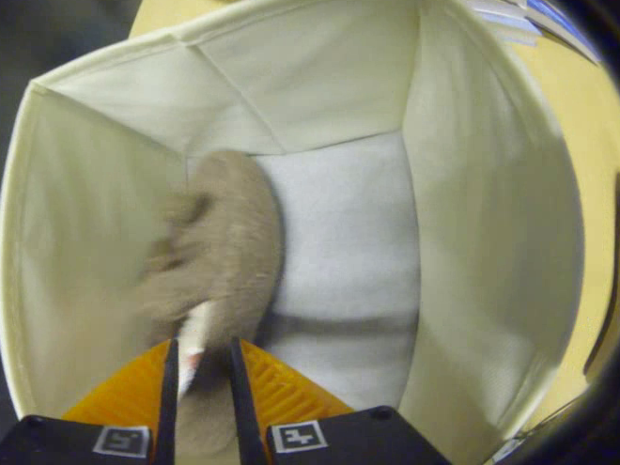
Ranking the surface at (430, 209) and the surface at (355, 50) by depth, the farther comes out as the surface at (430, 209).
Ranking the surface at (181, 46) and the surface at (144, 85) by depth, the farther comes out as the surface at (144, 85).
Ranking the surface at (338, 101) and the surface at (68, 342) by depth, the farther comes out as the surface at (338, 101).
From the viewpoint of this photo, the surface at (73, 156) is 5.1 inches away.
